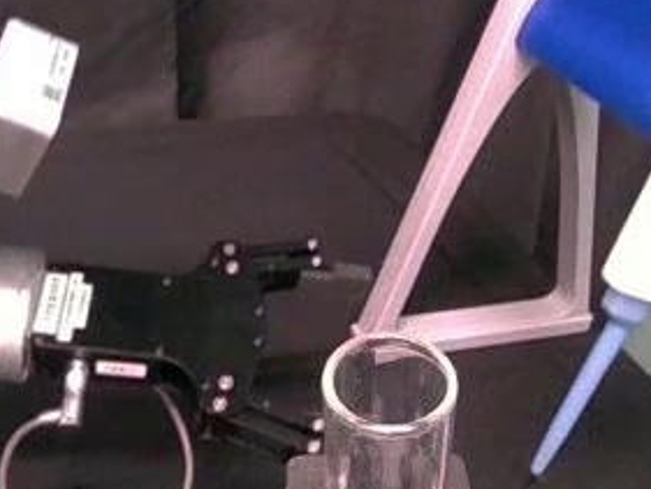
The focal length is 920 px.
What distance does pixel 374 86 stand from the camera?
0.87m

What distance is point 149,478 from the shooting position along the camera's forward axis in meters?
0.47

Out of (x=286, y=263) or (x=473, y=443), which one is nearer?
(x=286, y=263)

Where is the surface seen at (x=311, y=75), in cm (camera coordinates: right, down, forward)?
(-1.3, -15.9, 84.9)

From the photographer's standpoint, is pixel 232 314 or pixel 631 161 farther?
pixel 631 161

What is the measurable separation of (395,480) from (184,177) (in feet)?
2.05

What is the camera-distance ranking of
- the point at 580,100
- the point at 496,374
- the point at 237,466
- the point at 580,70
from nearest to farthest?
the point at 580,70 < the point at 237,466 < the point at 580,100 < the point at 496,374

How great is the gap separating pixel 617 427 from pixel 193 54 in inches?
18.53

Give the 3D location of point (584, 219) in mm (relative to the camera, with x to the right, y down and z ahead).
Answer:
(162, -16, 573)

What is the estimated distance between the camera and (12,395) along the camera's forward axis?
0.51m

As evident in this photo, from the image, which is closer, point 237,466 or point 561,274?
point 237,466

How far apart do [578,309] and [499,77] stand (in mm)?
207

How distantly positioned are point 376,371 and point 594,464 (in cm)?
42.0

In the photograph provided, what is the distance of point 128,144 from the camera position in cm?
77.5

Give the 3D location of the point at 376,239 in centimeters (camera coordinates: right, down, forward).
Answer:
(3.8, -0.4, 68.9)

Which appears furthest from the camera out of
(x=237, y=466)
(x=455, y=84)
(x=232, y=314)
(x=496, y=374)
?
(x=455, y=84)

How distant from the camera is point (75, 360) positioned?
0.38 meters

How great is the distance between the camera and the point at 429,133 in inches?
35.26

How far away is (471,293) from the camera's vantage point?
643mm

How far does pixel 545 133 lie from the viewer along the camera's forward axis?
93.8cm

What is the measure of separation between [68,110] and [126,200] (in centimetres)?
13.5

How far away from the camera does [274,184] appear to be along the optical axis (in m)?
0.74

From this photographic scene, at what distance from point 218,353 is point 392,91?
53.3 cm
